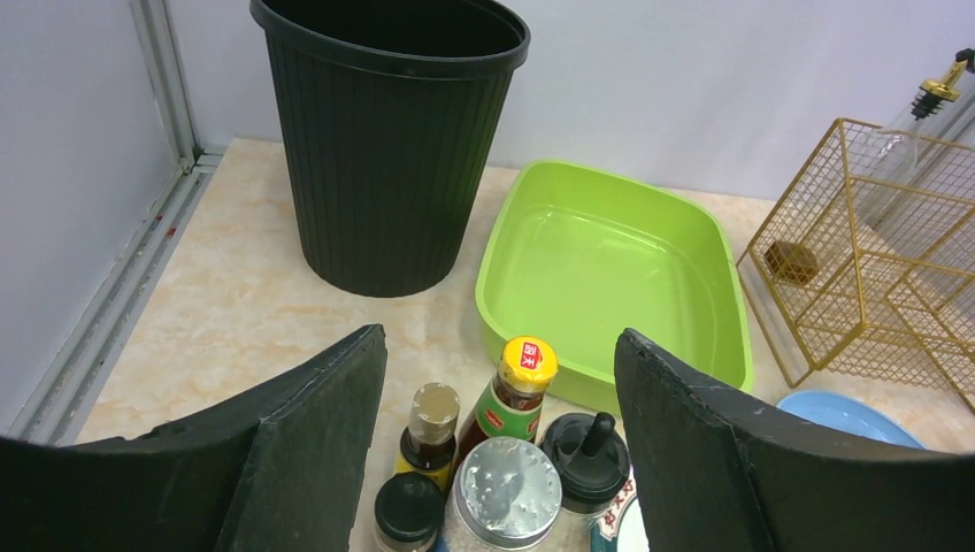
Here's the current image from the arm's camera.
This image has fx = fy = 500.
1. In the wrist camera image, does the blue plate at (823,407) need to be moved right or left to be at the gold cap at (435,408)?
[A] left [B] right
[A]
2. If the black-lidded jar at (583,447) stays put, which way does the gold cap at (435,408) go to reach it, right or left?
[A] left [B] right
[B]
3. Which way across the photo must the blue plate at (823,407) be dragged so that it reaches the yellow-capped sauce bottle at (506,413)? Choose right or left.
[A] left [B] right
[A]
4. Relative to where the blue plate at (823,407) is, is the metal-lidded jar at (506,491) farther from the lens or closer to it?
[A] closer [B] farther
[A]
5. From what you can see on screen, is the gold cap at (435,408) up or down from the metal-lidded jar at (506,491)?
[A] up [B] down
[A]
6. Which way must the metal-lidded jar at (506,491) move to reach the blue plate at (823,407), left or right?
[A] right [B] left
[A]
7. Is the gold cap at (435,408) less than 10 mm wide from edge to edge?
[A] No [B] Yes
[A]
